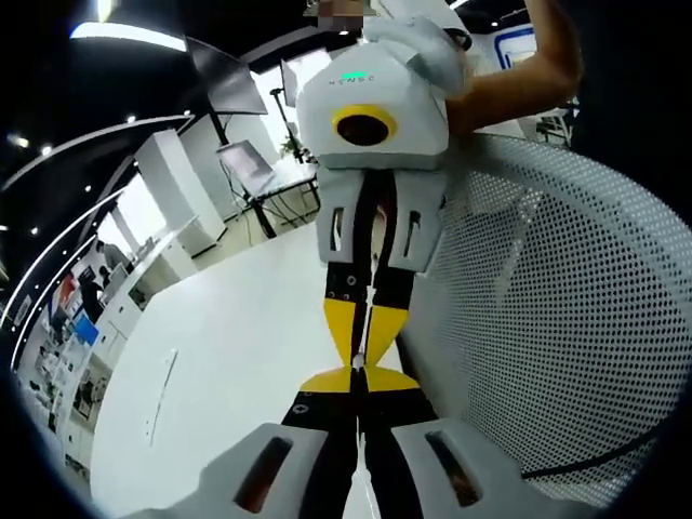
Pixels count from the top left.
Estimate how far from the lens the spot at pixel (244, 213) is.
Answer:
Approximately 462.8 cm.
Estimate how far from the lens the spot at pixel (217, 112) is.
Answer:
Approximately 48.5 cm.
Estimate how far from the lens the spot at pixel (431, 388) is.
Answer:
Approximately 25.5 cm.
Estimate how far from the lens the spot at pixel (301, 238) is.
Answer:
Approximately 70.8 cm.
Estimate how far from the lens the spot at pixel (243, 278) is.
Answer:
Approximately 64.6 cm.
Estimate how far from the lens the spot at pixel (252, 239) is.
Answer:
Approximately 316.2 cm.
